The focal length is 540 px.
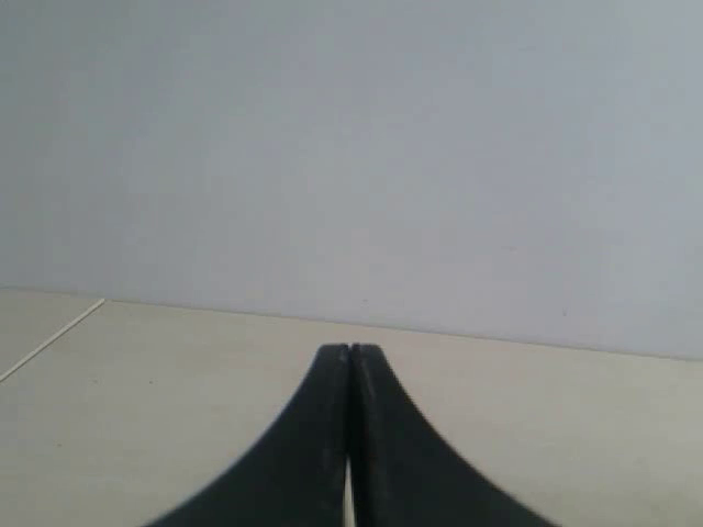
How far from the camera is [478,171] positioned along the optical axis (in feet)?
2.003

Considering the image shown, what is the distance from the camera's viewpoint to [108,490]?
0.409 m

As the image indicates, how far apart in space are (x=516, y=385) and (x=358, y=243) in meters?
0.240

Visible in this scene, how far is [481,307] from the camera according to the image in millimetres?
678

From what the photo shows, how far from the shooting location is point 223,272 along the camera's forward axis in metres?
0.695

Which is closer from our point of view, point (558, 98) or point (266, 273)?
point (558, 98)

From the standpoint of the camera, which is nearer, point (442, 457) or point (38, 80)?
point (442, 457)

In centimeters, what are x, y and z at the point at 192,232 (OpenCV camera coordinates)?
(-19.6, -0.9, 67.7)

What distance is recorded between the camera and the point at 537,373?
62.1cm

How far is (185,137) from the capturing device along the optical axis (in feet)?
2.066

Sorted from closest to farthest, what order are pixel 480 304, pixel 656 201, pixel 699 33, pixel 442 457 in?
pixel 442 457, pixel 699 33, pixel 656 201, pixel 480 304

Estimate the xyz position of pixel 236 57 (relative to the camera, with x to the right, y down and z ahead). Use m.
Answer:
(-0.122, -0.196, 0.588)

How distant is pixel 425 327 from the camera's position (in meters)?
0.697

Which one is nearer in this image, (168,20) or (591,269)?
(168,20)

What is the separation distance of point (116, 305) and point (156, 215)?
139 mm

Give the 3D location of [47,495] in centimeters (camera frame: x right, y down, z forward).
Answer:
(-22.1, 18.8, 40.0)

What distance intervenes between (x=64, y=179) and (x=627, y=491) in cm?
67.6

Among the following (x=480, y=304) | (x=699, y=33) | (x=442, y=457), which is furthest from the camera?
(x=480, y=304)

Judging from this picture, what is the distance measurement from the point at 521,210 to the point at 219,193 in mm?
356

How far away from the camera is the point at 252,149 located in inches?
24.68

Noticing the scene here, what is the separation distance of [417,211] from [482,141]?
0.353 ft

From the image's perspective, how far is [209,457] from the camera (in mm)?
450

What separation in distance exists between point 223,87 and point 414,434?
0.576 m
